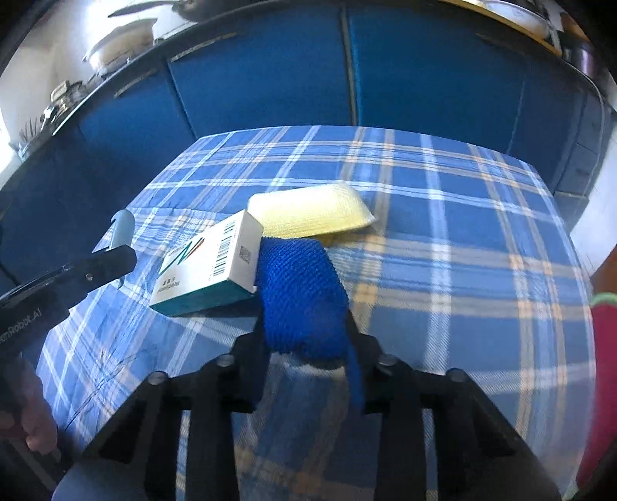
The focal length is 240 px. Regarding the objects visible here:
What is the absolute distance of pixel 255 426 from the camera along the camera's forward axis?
95 mm

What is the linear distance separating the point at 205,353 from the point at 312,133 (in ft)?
0.90

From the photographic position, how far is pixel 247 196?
0.21 m

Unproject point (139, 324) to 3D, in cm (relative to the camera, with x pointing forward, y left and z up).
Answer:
(14.4, 12.8, -5.3)

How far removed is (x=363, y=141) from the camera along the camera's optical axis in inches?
9.65

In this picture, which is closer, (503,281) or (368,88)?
(503,281)

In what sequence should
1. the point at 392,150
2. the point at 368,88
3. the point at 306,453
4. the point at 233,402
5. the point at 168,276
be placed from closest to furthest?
the point at 233,402
the point at 306,453
the point at 168,276
the point at 392,150
the point at 368,88

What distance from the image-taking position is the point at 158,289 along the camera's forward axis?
138 millimetres

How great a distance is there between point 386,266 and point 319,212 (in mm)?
54

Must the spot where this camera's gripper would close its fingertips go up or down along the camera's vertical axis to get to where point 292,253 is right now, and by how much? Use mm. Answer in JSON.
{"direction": "up", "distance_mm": 38}

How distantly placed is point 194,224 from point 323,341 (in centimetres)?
16.8

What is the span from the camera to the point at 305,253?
0.12 meters

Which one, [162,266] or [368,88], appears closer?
[162,266]

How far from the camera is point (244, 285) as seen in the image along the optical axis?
10.7cm

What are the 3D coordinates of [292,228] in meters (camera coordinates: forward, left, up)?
(0.148, 0.009, 0.017)

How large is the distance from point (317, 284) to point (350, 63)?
45.6 centimetres

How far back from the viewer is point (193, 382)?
0.07m

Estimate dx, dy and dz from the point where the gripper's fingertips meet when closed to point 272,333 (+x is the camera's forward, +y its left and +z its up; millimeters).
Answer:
(-31, 16, 3)

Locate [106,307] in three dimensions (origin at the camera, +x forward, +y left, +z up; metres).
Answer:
(0.161, 0.190, -0.049)

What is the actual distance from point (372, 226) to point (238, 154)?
0.694 ft

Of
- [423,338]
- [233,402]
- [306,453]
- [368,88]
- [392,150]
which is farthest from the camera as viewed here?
[368,88]

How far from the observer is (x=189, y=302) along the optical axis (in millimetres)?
123

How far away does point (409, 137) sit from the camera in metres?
0.24

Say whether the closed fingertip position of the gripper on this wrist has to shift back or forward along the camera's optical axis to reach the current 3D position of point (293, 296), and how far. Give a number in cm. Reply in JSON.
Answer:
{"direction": "back", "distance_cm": 2.5}

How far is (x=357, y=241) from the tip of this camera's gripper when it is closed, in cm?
6.3

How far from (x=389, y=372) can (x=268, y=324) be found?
0.06 meters
